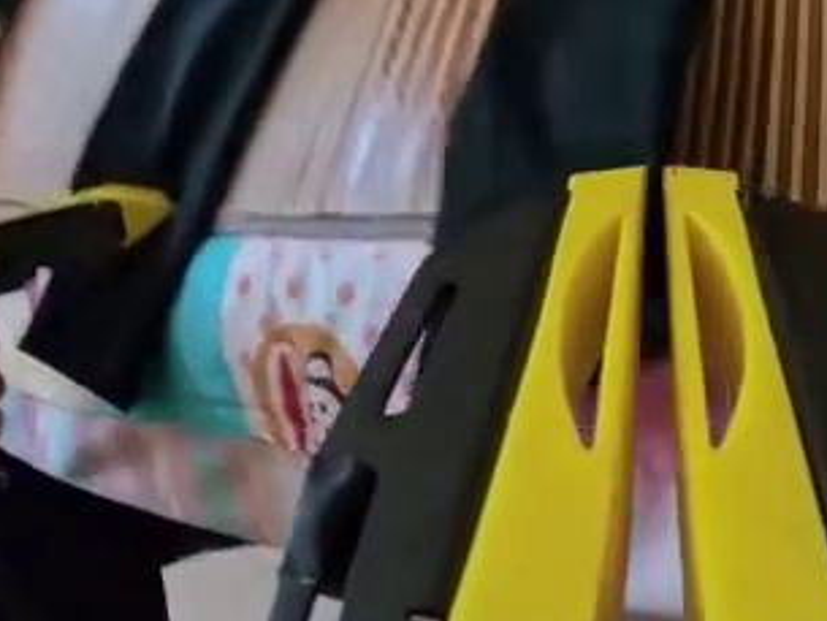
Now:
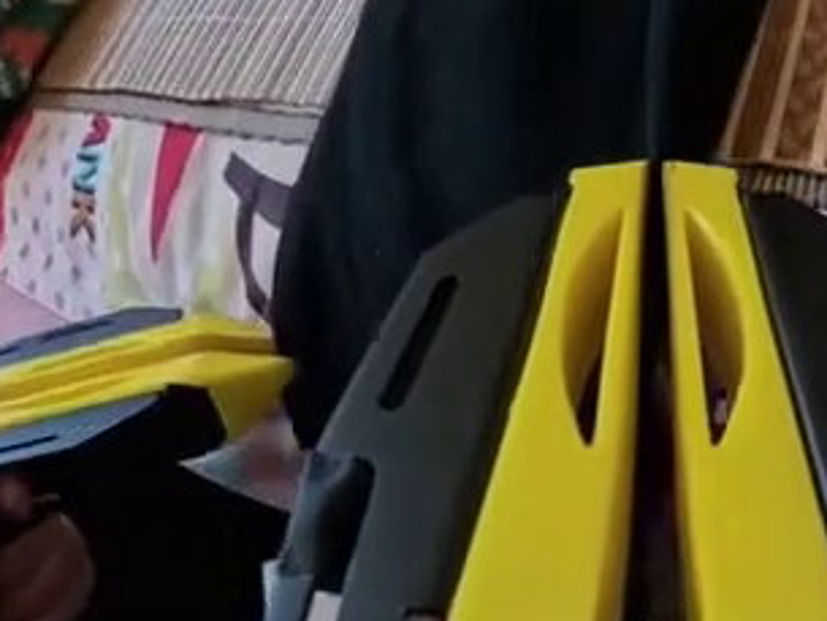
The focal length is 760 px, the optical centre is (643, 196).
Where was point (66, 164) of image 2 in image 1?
out of view
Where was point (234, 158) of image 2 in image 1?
hidden
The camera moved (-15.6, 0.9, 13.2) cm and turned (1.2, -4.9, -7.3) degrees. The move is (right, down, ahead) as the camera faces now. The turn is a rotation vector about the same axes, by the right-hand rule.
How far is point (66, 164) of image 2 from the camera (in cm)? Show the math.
Same point in image 1: out of view, so can't triangulate
Estimated depth ≈ 36.4 cm
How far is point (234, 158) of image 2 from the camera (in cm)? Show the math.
Same point in image 1: hidden, so can't triangulate
Estimated depth ≈ 30.9 cm
